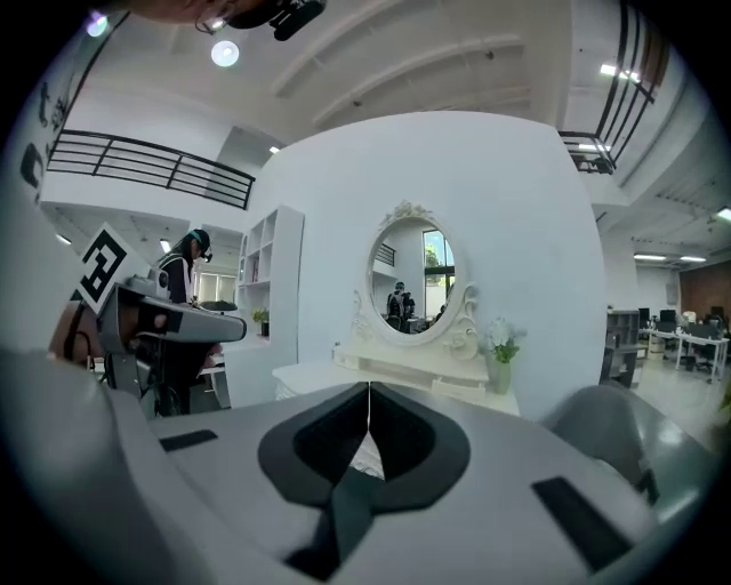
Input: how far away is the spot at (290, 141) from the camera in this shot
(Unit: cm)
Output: Maybe 285.6 centimeters.
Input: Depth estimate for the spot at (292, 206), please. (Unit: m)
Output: 1.621 meters, roughly.
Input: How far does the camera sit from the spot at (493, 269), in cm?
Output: Looks like 61.5 centimeters.
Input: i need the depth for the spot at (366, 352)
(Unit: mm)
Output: Roughly 847 millimeters.
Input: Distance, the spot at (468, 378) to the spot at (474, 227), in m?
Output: 0.613 meters
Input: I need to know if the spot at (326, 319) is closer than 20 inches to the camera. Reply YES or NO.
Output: NO
